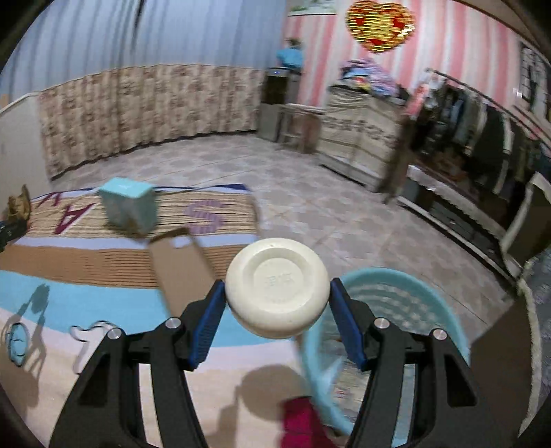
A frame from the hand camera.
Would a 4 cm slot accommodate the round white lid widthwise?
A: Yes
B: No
B

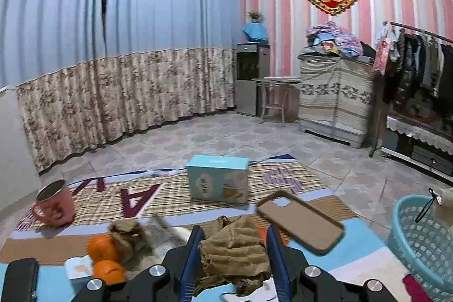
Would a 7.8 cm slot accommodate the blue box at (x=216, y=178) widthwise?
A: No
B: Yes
A

